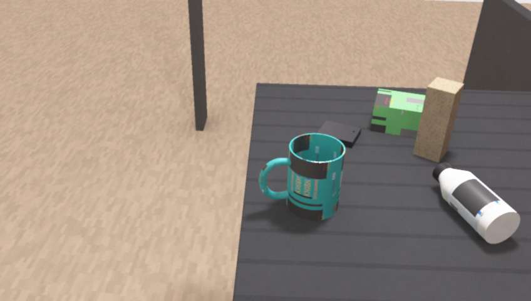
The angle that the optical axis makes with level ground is 32 degrees.
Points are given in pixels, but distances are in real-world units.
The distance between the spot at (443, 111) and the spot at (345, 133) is 16.5 cm.
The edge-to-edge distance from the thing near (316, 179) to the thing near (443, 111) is 18.9 cm.
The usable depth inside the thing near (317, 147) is 8.5 cm.
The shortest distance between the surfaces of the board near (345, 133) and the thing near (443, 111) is 9.7 cm.
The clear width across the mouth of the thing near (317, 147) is 7.0 cm.
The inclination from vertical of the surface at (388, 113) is 0 degrees.
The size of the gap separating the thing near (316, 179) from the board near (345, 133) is 13.5 cm.
